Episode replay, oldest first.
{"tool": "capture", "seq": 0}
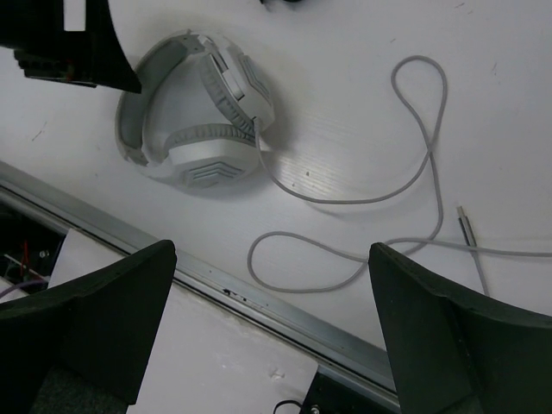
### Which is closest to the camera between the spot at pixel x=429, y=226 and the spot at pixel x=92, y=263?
the spot at pixel x=429, y=226

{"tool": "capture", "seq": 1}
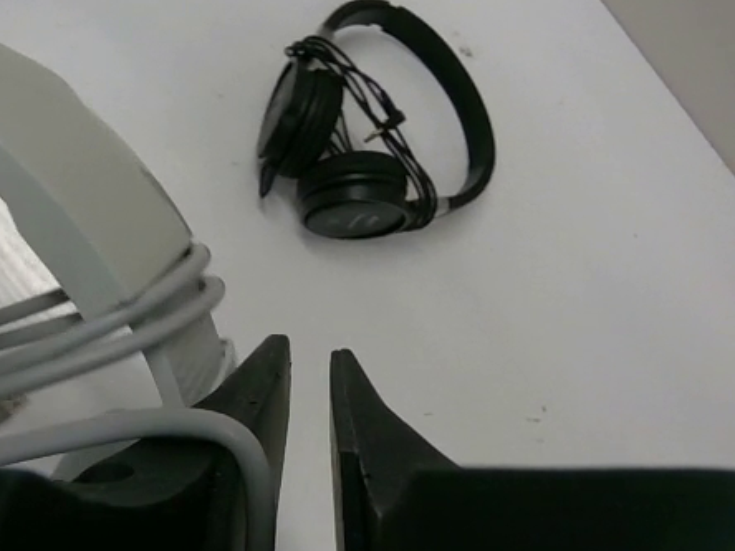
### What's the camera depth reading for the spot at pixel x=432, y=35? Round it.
about 45 cm

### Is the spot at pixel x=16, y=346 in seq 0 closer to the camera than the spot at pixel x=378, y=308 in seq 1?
yes

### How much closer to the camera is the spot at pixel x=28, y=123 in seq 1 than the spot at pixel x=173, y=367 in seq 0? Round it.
34 cm

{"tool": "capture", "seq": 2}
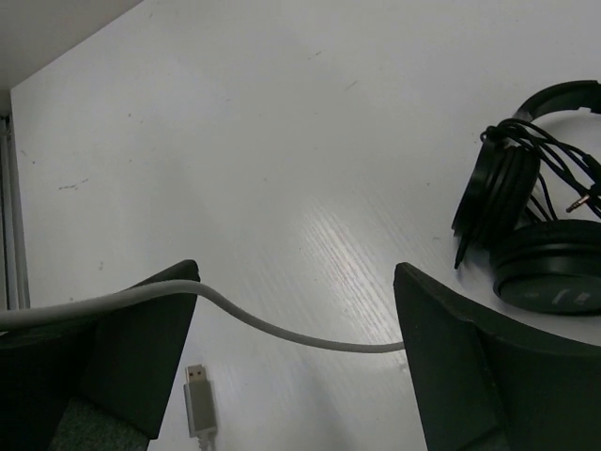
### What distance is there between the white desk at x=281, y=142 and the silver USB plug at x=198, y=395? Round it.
about 22 cm

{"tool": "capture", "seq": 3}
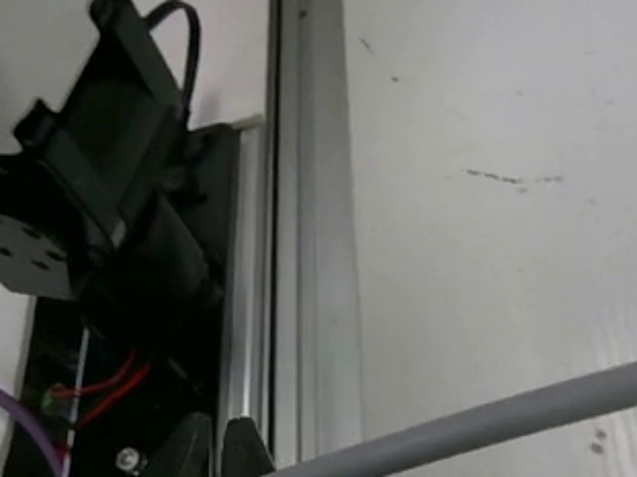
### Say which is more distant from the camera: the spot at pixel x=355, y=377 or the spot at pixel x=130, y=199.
the spot at pixel x=355, y=377

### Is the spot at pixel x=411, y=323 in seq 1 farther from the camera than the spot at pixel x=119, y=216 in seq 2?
yes

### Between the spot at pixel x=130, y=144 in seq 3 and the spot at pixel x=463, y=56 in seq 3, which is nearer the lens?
the spot at pixel x=130, y=144 in seq 3

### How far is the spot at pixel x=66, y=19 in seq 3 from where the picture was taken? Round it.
about 24 cm

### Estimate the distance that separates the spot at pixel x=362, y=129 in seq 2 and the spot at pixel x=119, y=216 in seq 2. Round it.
about 26 cm

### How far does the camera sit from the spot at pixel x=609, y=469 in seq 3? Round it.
about 27 cm

